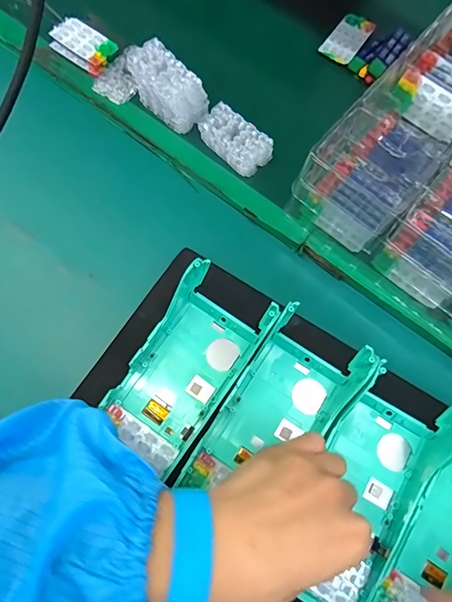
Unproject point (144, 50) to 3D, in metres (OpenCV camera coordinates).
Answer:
(-0.074, -0.230, 0.385)

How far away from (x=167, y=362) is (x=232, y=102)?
38.7 cm

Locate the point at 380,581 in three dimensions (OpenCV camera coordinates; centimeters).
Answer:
(10.7, 19.5, 29.2)

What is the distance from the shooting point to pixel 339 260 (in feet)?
1.256

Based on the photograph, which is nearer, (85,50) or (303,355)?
(303,355)

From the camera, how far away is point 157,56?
0.386m

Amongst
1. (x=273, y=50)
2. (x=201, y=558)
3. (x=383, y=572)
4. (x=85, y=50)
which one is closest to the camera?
(x=201, y=558)

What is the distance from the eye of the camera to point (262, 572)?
0.703 feet

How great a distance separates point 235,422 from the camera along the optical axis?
33.5 centimetres

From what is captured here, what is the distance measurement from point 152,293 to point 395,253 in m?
0.213

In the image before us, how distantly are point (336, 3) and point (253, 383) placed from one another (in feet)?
1.512

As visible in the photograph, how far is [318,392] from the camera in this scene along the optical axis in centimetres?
34.6

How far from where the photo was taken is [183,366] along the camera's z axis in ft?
1.147

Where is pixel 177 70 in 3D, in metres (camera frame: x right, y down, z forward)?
(-0.044, -0.208, 0.381)

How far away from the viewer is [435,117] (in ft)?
1.228

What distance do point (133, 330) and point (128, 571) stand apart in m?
0.198

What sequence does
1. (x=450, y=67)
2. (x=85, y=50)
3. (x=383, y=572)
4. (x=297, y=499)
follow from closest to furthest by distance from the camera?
1. (x=297, y=499)
2. (x=383, y=572)
3. (x=450, y=67)
4. (x=85, y=50)

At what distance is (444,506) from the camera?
1.071 ft

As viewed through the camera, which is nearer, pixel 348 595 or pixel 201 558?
pixel 201 558

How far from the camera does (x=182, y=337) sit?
14.03 inches

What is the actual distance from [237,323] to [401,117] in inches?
9.62

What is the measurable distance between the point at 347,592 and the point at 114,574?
18.6 cm

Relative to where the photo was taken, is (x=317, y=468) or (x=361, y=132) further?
(x=361, y=132)
